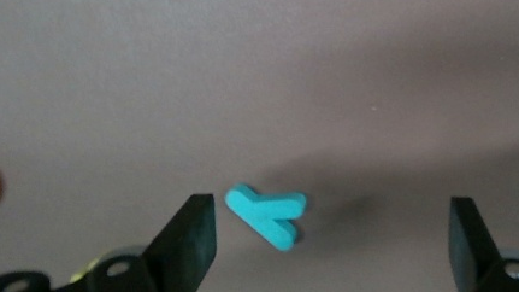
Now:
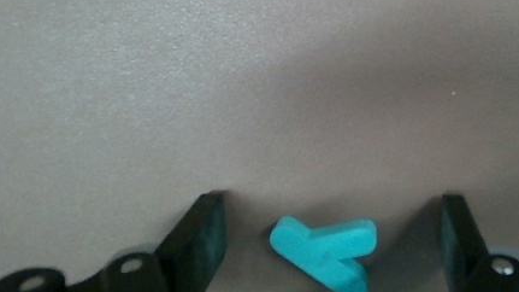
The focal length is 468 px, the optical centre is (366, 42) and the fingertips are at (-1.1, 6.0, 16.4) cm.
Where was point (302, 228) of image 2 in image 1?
[251, 193]
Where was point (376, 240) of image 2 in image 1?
[304, 207]
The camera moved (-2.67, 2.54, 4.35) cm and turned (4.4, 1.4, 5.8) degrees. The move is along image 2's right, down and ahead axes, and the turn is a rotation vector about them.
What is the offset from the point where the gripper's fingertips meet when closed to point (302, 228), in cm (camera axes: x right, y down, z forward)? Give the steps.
In image 1: (251, 193)
Lens distortion: small
Corrected for the turn = (251, 193) rotated by (-4.4, -1.4, -5.8) degrees = (254, 247)
Parallax in x = 254 - 302 = -48 px
Pixels from centre = 254 - 366 = -112 px
Depth = (focal length * move right - pixels from centre * move ahead) / parallax = (468 * (-2.67) - (-112) * 4.35) / (-48) = (-1249.56 - (-487.2)) / (-48) = -762.36 / (-48) = 15.9 cm
Right of the camera = (x - centre x) * depth / focal length = (302 - 366) * 15.9 / 468 = -2.2 cm
Down from the camera = (y - centre y) * depth / focal length = (228 - 42) * 15.9 / 468 = 6.3 cm
Offset = (right, down, depth) - fingertips = (-2.2, 6.3, 15.9) - (-1.1, 6.0, 16.4) = (-1.1, 0.3, -0.5) cm
Between the fingers? yes
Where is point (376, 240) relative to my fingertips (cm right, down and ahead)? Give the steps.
In image 1: (304, 207)
Lens distortion: small
Corrected for the turn = (304, 207) rotated by (-4.4, -1.4, -5.8) degrees = (310, 255)
Parallax in x = 310 - 376 = -66 px
Pixels from centre = 310 - 366 = -56 px
Depth = (focal length * move right - pixels from centre * move ahead) / parallax = (468 * (-2.67) - (-56) * 4.35) / (-66) = (-1249.56 - (-243.6)) / (-66) = -1005.96 / (-66) = 15.2 cm
Right of the camera = (x - centre x) * depth / focal length = (376 - 366) * 15.2 / 468 = 0.3 cm
Down from the camera = (y - centre y) * depth / focal length = (240 - 42) * 15.2 / 468 = 6.4 cm
Offset = (right, down, depth) - fingertips = (0.3, 6.4, 15.2) - (-1.1, 6.0, 16.4) = (1.4, 0.4, -1.2) cm
Between the fingers? yes
